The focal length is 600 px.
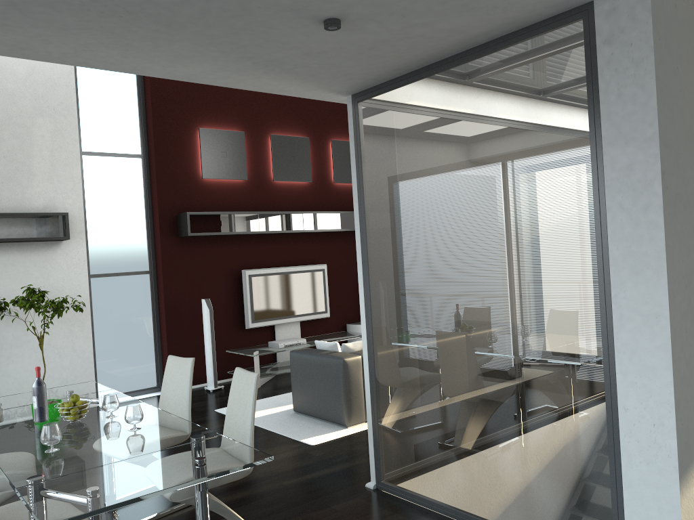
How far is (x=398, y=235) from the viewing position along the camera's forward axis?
12.5 feet

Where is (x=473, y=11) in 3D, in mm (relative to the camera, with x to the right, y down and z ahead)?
(585, -1150, 2783)

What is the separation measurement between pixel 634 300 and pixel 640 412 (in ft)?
1.65

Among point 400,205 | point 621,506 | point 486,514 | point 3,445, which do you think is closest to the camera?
point 621,506

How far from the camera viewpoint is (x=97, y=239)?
24.2 ft

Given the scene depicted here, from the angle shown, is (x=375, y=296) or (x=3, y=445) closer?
(x=3, y=445)

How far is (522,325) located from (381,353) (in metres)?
1.15

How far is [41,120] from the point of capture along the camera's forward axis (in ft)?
22.4

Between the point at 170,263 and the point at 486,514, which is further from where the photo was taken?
the point at 170,263

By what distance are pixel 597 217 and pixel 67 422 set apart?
311 centimetres

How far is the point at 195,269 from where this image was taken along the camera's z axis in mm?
7939

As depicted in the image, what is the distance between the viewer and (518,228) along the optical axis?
10.2 ft

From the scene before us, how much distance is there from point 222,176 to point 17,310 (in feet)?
9.85

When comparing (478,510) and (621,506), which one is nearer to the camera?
(621,506)

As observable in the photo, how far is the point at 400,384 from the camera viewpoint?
12.7ft

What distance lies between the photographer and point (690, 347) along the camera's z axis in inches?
105

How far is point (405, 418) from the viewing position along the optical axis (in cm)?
387

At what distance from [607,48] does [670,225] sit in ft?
2.75

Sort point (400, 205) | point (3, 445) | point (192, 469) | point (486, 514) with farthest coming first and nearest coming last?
1. point (400, 205)
2. point (486, 514)
3. point (3, 445)
4. point (192, 469)

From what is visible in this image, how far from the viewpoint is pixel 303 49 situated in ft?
10.3

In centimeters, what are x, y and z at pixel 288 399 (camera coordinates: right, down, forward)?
(-67, 159, 687)

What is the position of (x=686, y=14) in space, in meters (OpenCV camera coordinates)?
(1.57, -1.13, 2.77)

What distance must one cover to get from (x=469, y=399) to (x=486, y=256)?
835 mm
